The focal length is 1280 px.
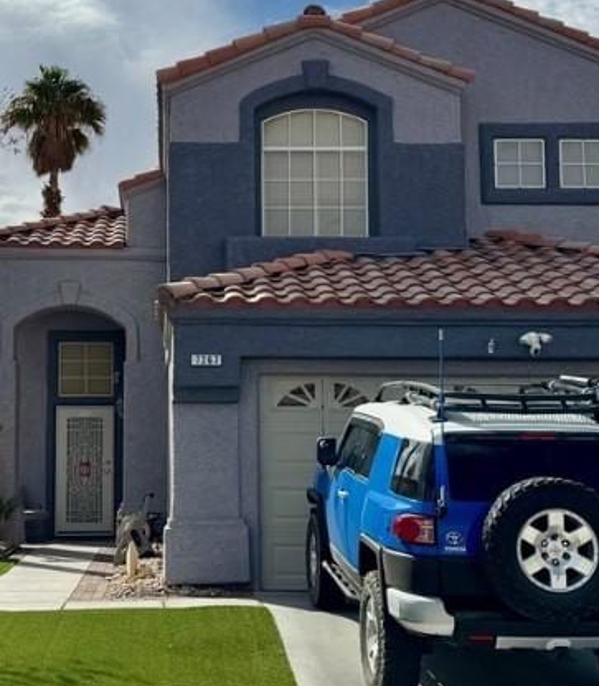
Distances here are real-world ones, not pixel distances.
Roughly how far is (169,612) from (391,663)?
3568mm

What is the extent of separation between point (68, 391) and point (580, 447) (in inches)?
466

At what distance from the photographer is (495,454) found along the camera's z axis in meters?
8.79

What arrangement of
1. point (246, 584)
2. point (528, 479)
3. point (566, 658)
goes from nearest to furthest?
point (528, 479) → point (566, 658) → point (246, 584)

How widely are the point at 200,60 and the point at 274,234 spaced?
7.85 ft

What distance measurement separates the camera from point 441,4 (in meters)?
18.3

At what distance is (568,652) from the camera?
10.9 meters

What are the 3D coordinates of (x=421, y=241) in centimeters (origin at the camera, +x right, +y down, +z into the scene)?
(155, -128, 1617)

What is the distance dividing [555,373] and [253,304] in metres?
3.39

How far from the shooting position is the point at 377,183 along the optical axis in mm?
16193

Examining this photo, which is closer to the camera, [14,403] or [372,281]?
[372,281]

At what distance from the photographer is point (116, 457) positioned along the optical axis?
1925 centimetres

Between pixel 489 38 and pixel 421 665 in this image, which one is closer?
pixel 421 665

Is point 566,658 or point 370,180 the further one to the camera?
point 370,180

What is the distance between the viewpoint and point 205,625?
11.3 meters

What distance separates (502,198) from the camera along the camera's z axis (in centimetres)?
1747

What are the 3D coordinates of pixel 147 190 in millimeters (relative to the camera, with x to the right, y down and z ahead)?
(-2180, -2195, 18432)

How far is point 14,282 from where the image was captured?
1858 cm

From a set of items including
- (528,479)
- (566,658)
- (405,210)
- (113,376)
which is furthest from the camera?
(113,376)

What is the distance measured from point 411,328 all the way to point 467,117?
5230mm

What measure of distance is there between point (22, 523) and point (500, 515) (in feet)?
38.5

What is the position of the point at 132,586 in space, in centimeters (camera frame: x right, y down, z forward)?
(-174, 253, 1367)

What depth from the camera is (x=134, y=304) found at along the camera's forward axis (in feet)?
60.3
